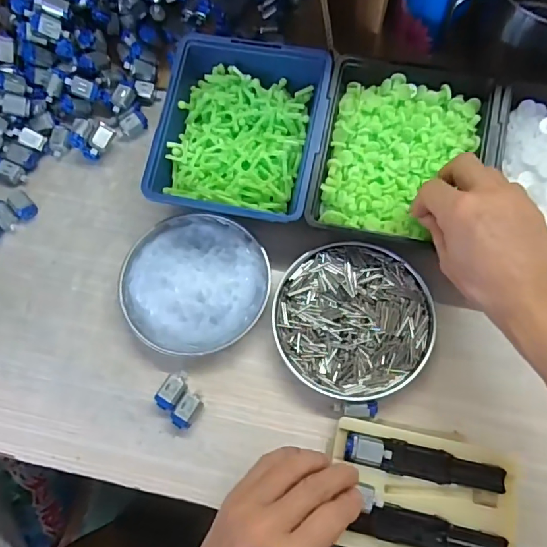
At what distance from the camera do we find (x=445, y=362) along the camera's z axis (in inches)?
15.99

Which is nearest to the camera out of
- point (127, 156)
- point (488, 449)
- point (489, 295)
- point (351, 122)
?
point (489, 295)

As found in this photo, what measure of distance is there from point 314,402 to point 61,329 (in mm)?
238

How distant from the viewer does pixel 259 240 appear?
1.349 ft

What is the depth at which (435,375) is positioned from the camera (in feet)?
1.307

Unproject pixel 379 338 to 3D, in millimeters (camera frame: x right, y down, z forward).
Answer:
(90, 55, 381)

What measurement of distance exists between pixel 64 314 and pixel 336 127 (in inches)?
11.92

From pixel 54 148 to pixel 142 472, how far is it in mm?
333

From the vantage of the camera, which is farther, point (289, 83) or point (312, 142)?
point (289, 83)

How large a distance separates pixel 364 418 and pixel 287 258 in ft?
0.498

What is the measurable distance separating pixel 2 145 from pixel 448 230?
0.442 metres

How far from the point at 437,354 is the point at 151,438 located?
0.856 feet

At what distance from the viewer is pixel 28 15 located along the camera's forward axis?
0.455m

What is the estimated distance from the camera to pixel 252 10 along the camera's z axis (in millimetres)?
518

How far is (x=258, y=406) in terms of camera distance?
1.259 feet

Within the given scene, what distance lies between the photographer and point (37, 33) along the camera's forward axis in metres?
0.456

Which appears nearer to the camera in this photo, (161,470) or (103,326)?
(161,470)

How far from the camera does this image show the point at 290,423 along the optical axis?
379mm

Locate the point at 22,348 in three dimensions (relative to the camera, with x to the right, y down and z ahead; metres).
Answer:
(-0.227, 0.068, 0.409)

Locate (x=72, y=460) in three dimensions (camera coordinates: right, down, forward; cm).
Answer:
(-16.7, 15.5, 37.5)

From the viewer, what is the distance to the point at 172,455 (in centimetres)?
37.5

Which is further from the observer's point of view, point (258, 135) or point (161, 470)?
point (258, 135)

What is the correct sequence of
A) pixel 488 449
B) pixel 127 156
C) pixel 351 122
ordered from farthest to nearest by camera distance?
pixel 127 156 → pixel 351 122 → pixel 488 449
